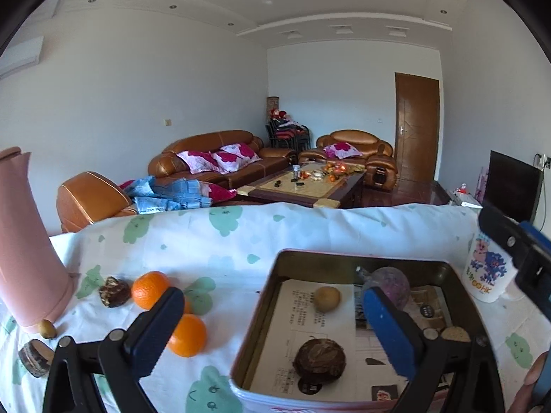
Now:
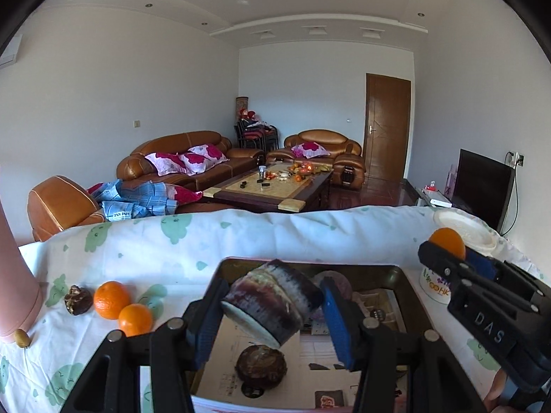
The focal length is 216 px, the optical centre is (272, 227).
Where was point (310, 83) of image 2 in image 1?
[340, 83]
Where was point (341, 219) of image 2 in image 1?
[390, 216]
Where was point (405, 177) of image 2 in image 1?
[435, 179]
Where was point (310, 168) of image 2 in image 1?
[343, 168]
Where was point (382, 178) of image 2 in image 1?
[412, 180]
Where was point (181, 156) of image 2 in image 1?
[214, 155]
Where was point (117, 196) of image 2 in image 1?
[150, 192]
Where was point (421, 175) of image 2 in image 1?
[452, 177]
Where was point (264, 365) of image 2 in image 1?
[326, 359]
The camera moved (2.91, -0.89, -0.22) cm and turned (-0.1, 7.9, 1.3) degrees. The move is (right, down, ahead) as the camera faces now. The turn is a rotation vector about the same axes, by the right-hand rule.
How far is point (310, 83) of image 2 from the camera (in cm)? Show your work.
Same point in image 1: (340, 83)
Lens distortion: too large to triangulate
Depth by eye: about 344.4 cm
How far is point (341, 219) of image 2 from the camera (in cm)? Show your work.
Same point in image 1: (390, 216)
Lens distortion: too large to triangulate
Depth by eye: about 29.0 cm
